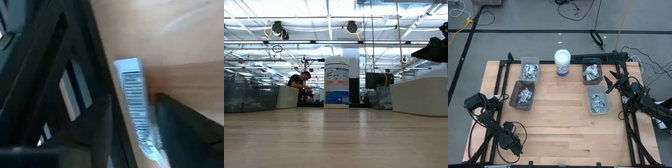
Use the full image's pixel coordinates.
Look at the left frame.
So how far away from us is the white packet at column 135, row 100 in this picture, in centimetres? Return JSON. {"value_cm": 10.3}
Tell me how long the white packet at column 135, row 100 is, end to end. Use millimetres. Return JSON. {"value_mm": 56}
